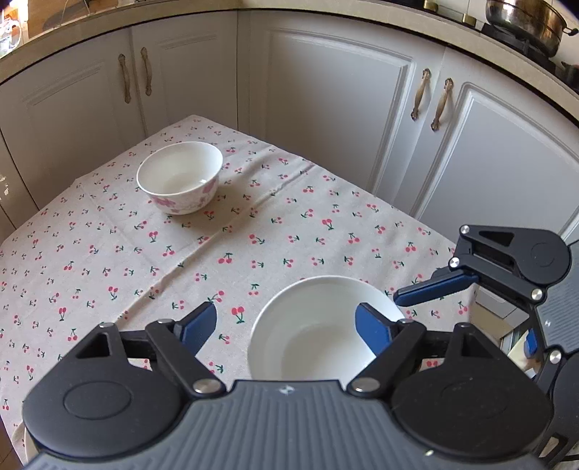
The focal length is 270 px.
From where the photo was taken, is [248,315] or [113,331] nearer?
[113,331]

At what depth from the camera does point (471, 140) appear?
1.628 feet

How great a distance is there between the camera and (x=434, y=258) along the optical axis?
11.77 inches

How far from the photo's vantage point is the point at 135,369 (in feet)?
0.198

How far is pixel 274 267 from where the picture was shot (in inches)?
11.09

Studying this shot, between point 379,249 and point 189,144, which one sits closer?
point 379,249

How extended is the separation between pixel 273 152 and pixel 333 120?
415mm

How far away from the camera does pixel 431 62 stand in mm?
447

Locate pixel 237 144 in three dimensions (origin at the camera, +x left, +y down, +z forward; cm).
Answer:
(8.3, -16.4, 42.5)

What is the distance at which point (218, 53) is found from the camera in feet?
2.256

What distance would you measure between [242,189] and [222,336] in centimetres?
20.0

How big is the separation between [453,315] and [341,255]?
0.482 feet

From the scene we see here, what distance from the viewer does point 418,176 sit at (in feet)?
2.163

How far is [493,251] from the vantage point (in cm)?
13.6

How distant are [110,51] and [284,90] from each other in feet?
1.761

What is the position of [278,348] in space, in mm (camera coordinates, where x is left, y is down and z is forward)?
(5, 66, 160)

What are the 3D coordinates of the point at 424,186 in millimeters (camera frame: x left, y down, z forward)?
(-378, -157, 664)

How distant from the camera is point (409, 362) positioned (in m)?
0.074

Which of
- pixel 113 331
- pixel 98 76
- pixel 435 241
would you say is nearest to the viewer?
pixel 113 331

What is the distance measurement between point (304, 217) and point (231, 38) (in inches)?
29.71

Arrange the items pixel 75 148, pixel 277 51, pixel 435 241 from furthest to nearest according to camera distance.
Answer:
pixel 277 51 > pixel 75 148 > pixel 435 241

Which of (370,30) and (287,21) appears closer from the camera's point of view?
(370,30)

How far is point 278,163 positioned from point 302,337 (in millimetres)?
297
